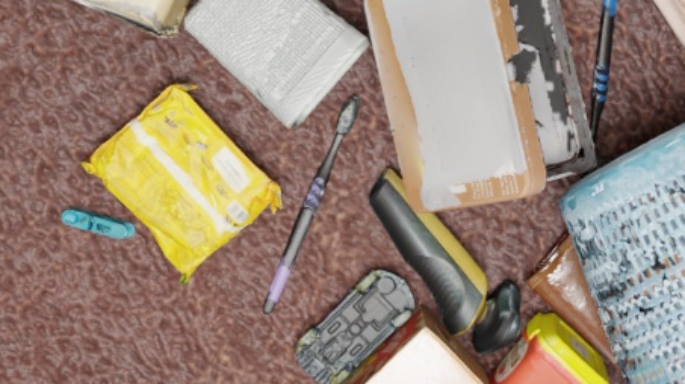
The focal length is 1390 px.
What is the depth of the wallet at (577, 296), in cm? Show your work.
Opposite edges: (564, 236), (620, 369)
Physical size ~ 11.6 cm
Apparent size = sqrt((620 - 564)**2 + (369 - 236)**2) = 144 px
Depth = focal length * physical size / apparent size = 1390 * 11.6 / 144 = 112.0 cm
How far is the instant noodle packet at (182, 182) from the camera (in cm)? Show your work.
Opposite edges: (130, 120), (233, 238)
Physical size ~ 12.2 cm
Apparent size = sqrt((233 - 130)**2 + (238 - 120)**2) = 157 px
Depth = focal length * physical size / apparent size = 1390 * 12.2 / 157 = 108.0 cm
